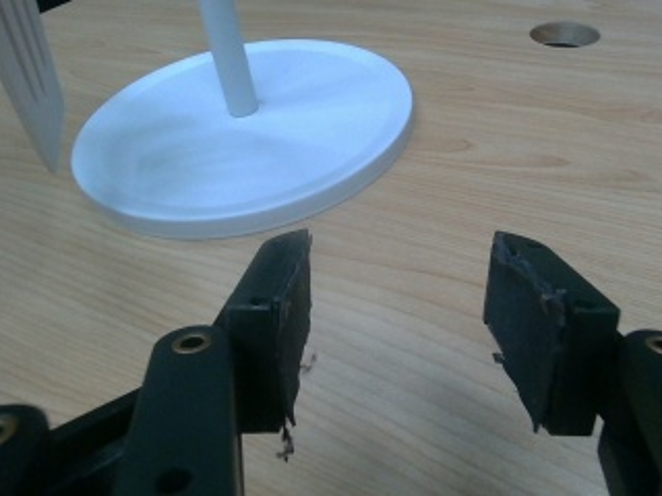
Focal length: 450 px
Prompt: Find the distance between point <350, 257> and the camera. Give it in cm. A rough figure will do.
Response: The depth is 20 centimeters.

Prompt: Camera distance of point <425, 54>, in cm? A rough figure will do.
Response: Maybe 34 centimeters.

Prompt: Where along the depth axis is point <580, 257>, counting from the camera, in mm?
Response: About 185 millimeters from the camera.

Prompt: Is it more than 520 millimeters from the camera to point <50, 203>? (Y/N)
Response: N.

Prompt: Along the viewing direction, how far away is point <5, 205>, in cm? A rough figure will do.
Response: The camera is 27 centimeters from point <5, 205>.

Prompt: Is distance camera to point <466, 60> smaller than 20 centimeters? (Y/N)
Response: N.

